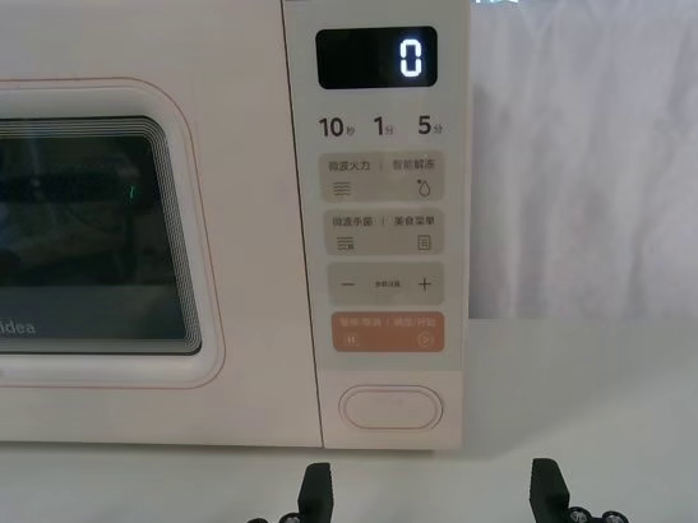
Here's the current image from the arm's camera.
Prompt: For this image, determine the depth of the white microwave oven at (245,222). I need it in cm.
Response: 24.9cm.

